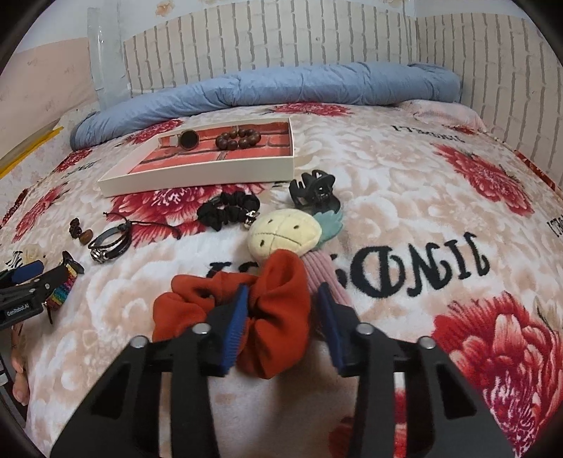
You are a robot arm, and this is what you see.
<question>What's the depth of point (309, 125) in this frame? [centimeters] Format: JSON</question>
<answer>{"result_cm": 44.3}</answer>
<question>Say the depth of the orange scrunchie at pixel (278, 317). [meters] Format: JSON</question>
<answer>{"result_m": 0.098}</answer>
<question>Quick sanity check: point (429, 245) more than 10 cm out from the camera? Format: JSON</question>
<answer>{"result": true}</answer>
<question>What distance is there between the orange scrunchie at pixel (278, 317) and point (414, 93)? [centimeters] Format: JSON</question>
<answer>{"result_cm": 95.7}</answer>
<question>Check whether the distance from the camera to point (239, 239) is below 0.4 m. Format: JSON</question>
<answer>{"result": true}</answer>
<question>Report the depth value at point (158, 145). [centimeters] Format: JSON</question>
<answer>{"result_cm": 44.8}</answer>
